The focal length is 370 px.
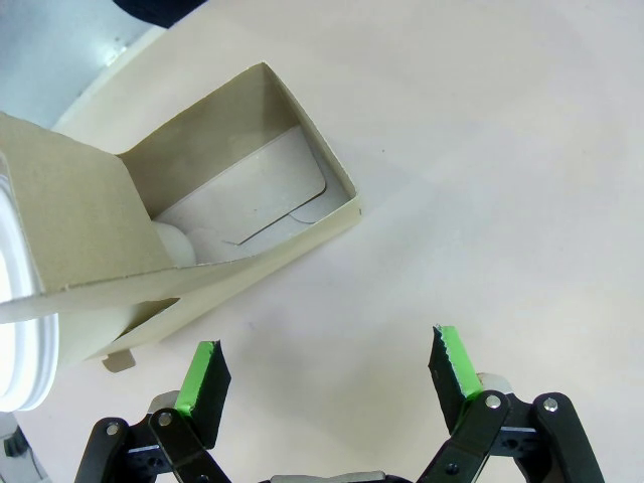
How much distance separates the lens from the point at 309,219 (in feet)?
0.80

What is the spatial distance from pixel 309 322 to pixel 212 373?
4.98 inches

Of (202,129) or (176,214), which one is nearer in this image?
(202,129)

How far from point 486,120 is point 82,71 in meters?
1.88

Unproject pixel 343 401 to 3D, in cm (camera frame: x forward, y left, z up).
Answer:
(23.3, -1.5, -10.6)

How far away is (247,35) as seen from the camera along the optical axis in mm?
264

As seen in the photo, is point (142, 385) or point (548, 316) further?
point (142, 385)

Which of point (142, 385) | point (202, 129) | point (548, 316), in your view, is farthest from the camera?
point (142, 385)

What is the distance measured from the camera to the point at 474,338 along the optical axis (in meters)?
0.22

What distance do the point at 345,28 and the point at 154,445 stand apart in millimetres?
291

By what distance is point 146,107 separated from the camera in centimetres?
27.2

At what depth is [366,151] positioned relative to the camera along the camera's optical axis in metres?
0.24

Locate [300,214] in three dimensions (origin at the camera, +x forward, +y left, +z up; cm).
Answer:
(24.6, 1.4, 2.2)

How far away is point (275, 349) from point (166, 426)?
0.521ft

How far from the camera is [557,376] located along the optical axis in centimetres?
21.3

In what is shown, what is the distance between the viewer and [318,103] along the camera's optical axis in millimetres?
251

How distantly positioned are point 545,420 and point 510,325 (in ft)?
0.53

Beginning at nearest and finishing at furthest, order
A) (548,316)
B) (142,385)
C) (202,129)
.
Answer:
(202,129) < (548,316) < (142,385)

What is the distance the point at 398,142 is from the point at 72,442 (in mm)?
399

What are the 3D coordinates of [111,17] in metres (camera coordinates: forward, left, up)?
(1.349, 1.053, 1.147)

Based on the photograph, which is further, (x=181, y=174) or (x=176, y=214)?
(x=176, y=214)

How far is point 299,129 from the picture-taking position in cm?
24.9

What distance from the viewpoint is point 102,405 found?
259 mm
